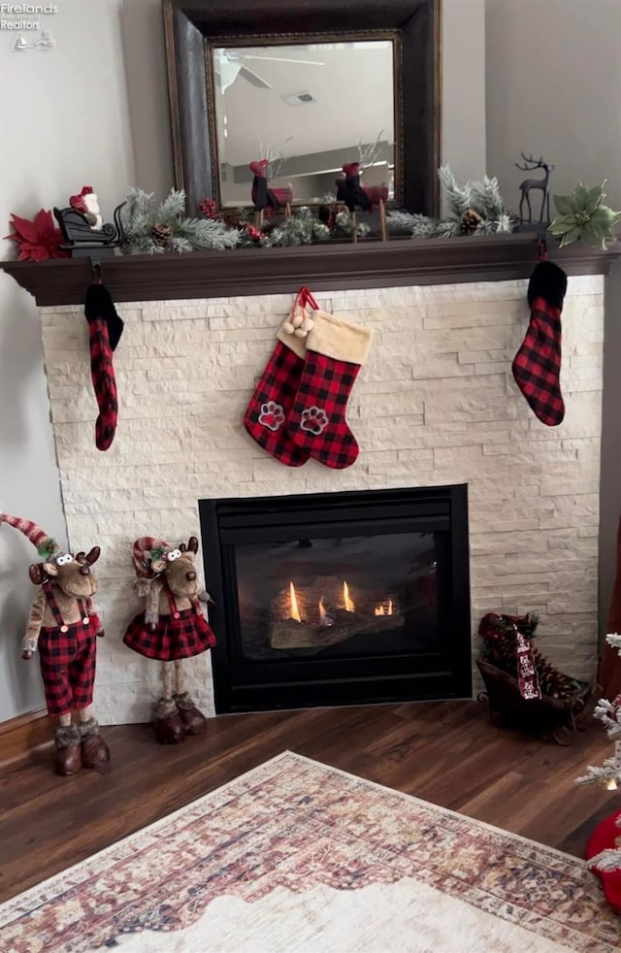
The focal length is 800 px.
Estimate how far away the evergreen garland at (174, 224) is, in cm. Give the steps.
Edge pixels: (122, 233), (240, 231)
Real size ≈ 32.8 cm
Size in pixels = sqrt((240 - 122)^2 + (233 - 231)^2) = 118 px
Distance from the camera = focal length * real size / size in pixels = 800 * 32.8 / 118 = 222.4 cm
